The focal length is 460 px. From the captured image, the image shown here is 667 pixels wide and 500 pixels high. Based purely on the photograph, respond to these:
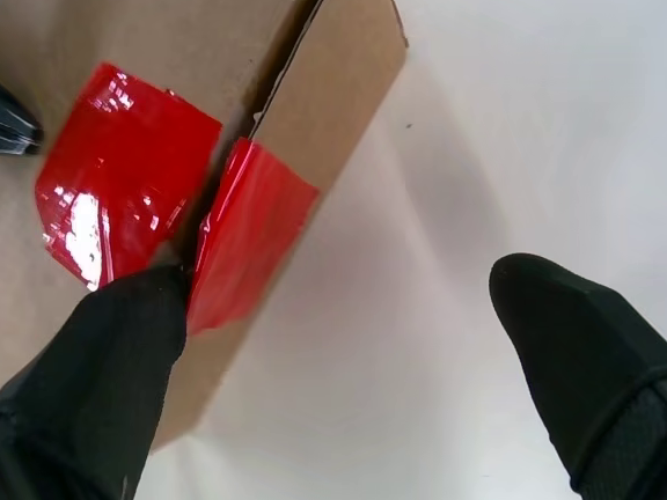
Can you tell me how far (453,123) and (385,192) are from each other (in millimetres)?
31

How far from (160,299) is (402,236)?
0.088 m

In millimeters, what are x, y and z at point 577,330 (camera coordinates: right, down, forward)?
(39, 13, 74)

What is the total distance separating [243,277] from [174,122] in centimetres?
4.5

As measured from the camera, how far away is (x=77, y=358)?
0.061m

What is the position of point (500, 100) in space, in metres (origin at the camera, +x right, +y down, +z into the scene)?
(0.052, -0.047, 0.140)

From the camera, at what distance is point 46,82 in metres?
0.112

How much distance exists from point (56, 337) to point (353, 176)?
0.110m

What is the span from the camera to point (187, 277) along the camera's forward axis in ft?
0.312

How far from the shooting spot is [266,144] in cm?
10.3

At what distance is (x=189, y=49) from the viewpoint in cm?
9.9

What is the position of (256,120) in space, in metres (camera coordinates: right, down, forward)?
(-0.017, -0.028, 0.096)

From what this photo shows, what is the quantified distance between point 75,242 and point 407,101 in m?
0.108

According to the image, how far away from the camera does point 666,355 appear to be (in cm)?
6.3

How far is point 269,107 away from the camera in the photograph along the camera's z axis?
3.82 inches

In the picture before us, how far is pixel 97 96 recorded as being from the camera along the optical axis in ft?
0.345

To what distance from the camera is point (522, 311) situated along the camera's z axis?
0.295 feet

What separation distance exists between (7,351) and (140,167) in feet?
0.216

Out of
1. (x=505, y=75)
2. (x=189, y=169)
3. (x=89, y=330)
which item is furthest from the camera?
(x=505, y=75)

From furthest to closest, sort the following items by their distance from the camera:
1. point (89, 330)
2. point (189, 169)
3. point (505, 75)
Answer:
point (505, 75) > point (189, 169) > point (89, 330)

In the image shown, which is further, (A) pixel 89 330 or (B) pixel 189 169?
(B) pixel 189 169

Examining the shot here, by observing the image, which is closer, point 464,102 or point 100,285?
point 100,285

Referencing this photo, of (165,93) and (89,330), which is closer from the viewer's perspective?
(89,330)
